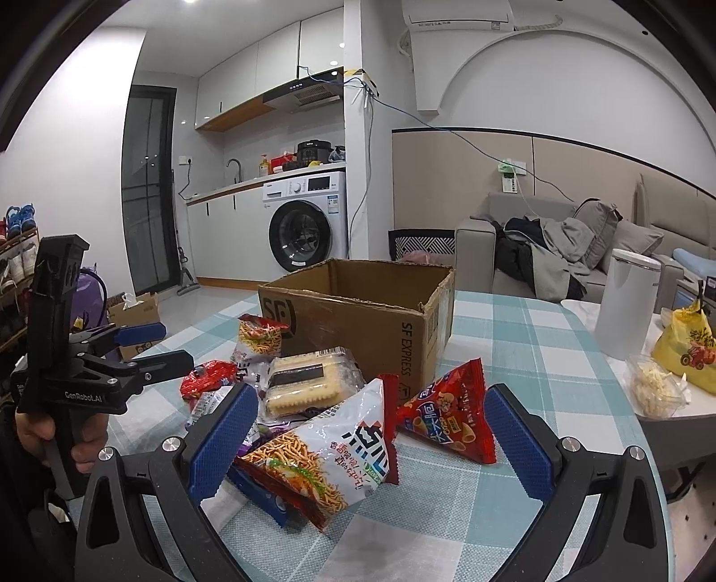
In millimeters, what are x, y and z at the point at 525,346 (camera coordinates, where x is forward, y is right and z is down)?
(398, 253, 59)

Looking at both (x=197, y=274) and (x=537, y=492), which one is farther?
(x=197, y=274)

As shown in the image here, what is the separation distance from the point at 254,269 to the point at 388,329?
7.817ft

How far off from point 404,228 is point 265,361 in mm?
2261

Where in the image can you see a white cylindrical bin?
(627, 305)

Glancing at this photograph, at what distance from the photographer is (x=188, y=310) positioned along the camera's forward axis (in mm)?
2078

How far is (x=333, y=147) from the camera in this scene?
2136 millimetres

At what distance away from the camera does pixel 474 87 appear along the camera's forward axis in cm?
173.5

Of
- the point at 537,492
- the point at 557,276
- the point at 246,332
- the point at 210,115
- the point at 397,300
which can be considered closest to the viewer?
the point at 537,492

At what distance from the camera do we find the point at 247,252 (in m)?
2.308

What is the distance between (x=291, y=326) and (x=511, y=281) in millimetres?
1288

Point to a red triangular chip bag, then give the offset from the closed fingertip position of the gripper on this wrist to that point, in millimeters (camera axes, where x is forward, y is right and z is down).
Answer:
[452,412], offset (93, 70, 53)

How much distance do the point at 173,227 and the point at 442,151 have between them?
2.916 m

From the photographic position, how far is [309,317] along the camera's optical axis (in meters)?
0.302

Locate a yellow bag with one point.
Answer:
(689,349)

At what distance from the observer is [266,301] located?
1.063ft

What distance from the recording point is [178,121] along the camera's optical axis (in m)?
1.998

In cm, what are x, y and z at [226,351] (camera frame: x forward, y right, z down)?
(40.0, -23.5, 6.7)

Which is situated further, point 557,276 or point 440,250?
point 440,250

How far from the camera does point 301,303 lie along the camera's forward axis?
30.0 centimetres

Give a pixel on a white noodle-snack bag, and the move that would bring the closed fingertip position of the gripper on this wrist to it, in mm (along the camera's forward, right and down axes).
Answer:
(331, 452), offset (15, -24, 47)

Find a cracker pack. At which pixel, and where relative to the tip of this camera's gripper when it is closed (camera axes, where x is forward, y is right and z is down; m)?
(304, 381), offset (0.098, -0.058, 0.025)
